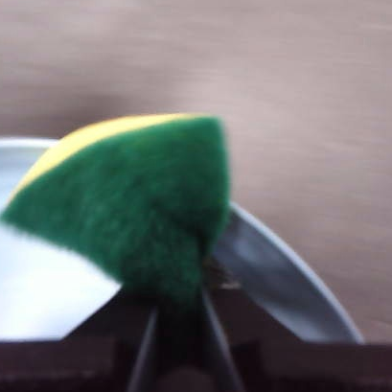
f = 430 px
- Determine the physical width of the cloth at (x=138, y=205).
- Roughly 4.8 cm
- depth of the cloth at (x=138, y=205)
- Roughly 9.9 cm
